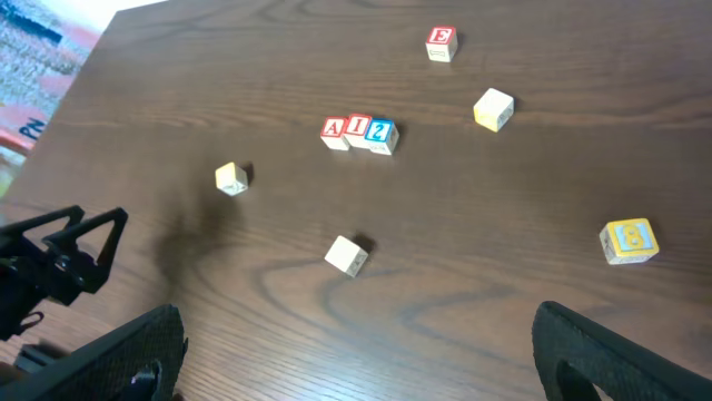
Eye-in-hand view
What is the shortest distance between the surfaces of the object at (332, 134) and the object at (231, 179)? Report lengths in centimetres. 12.7 cm
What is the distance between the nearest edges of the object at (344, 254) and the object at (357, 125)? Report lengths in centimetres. 12.4 cm
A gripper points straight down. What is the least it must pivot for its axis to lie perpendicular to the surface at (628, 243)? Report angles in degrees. 5°
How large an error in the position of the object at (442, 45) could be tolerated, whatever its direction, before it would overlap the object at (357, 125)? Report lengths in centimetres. 11.8 cm
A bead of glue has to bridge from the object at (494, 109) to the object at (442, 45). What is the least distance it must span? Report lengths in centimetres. 8.9 cm
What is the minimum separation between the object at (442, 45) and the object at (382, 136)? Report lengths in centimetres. 11.5 cm
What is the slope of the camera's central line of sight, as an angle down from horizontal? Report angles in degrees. 59°
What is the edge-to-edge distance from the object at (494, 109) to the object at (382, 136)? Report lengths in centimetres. 9.0 cm
